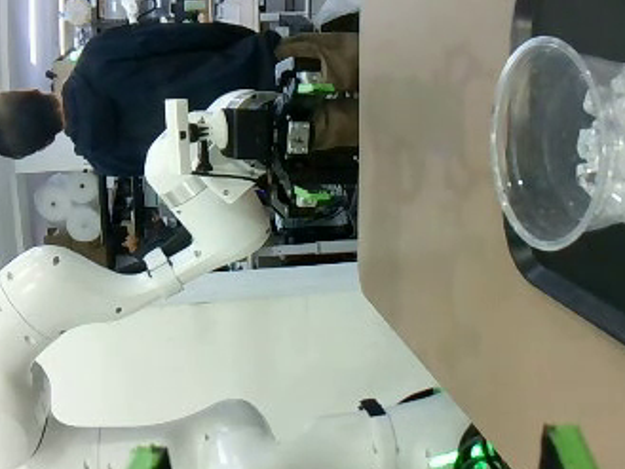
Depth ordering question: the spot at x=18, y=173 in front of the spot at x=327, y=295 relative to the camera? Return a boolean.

false

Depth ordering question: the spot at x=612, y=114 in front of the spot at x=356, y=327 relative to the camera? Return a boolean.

true

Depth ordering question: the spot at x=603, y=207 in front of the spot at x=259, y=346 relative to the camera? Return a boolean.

true

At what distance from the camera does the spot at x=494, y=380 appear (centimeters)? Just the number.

64

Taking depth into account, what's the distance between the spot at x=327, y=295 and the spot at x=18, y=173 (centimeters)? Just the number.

422

